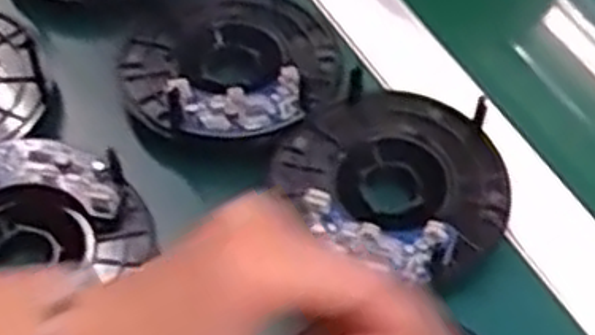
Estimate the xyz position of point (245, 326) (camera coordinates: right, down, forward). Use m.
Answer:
(-0.015, 0.046, 0.293)

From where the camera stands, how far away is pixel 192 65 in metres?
0.49

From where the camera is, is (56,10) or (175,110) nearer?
(175,110)

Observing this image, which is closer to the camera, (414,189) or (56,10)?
(414,189)

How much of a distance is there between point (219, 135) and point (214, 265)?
166mm

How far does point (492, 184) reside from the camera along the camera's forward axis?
1.442 feet

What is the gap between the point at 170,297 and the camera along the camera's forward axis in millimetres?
299

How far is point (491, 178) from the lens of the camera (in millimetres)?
441

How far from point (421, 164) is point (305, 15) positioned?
0.359 ft

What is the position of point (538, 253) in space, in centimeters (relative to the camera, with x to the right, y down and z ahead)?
(10.6, 3.8, 43.6)

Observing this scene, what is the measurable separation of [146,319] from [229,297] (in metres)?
0.03

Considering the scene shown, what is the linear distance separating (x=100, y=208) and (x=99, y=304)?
12.1cm

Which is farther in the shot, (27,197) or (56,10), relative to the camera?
(56,10)

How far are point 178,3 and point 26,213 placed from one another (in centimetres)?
14.0

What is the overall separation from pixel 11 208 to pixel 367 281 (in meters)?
0.20

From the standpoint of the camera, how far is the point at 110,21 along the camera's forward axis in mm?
512

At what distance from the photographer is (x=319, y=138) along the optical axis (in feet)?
1.49

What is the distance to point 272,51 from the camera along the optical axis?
0.49 metres

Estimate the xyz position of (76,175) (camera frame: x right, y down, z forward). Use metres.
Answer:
(-0.092, 0.004, 0.432)

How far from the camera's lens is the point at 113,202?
430mm

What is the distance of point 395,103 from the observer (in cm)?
45.8
